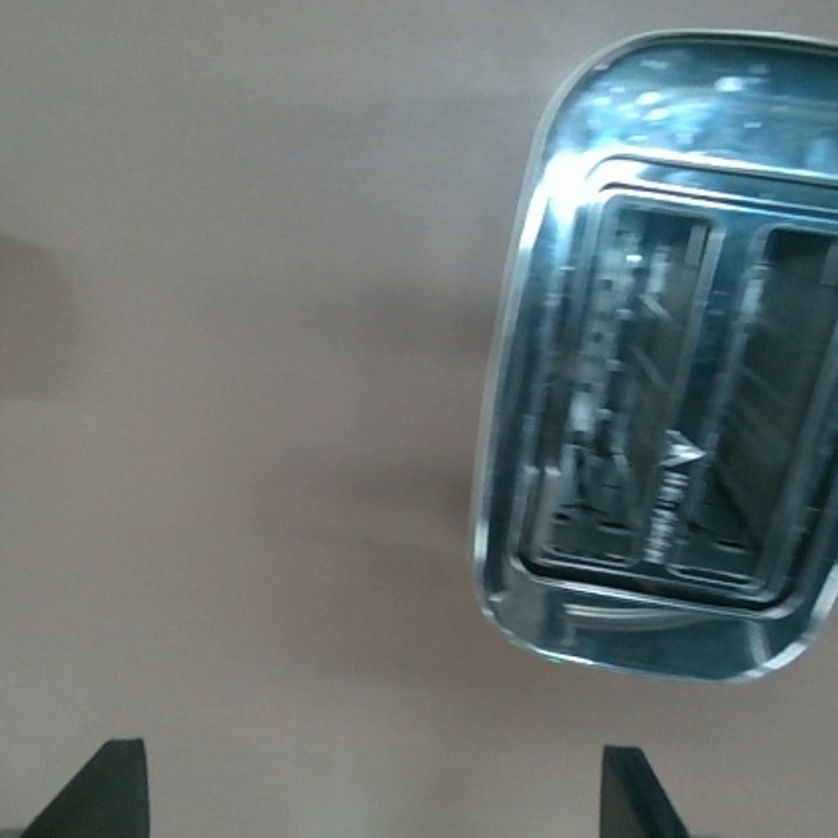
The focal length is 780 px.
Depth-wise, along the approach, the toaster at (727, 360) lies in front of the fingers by 134 mm.
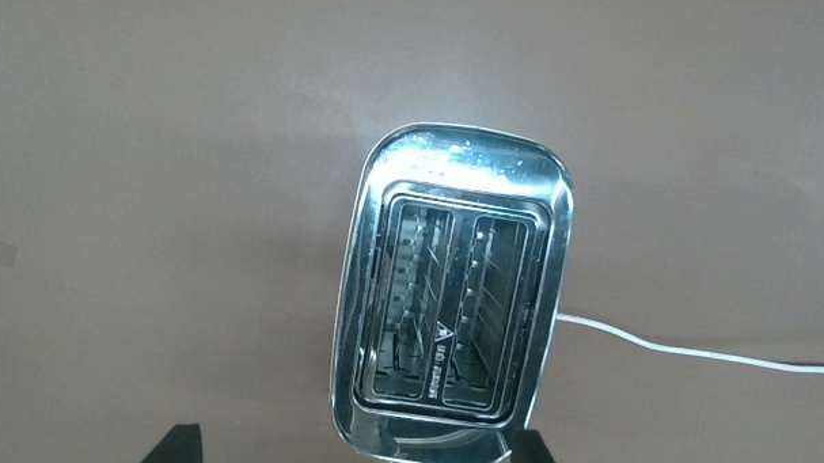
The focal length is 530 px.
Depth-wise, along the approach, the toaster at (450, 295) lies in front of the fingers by 209 mm.
